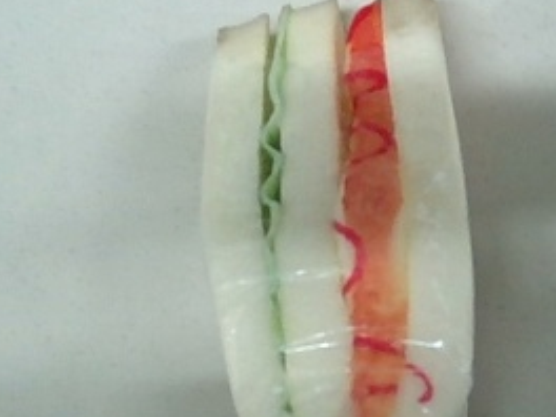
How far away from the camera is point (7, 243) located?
219mm

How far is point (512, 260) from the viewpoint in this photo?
0.660 ft

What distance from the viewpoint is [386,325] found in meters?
0.133

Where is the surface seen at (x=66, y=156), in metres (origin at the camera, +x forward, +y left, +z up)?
(0.210, 0.051, 0.013)

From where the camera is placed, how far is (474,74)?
0.624ft

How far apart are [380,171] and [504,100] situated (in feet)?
0.207

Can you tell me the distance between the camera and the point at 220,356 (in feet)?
0.722

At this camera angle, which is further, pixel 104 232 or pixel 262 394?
pixel 104 232

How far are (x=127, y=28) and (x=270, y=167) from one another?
0.070 metres

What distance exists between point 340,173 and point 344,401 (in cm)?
4.0

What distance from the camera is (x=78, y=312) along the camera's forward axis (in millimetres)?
222

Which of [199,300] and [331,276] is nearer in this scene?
[331,276]

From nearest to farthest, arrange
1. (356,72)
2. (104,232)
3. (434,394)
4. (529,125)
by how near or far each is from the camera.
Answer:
1. (434,394)
2. (356,72)
3. (529,125)
4. (104,232)

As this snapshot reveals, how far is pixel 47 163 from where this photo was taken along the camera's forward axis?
211 millimetres

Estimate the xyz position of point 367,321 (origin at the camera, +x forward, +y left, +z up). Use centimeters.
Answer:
(13.4, -1.5, -1.9)

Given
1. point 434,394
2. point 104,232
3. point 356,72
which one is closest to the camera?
point 434,394

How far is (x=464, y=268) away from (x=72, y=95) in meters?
0.113

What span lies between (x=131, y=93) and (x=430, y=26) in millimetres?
79

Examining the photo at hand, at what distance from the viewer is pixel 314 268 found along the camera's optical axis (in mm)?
139

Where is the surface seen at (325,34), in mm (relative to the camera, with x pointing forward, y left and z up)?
(160, -10, 34)

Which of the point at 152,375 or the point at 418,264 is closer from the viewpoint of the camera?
the point at 418,264

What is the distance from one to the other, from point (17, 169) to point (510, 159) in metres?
0.121

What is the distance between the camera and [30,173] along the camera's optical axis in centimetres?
21.3
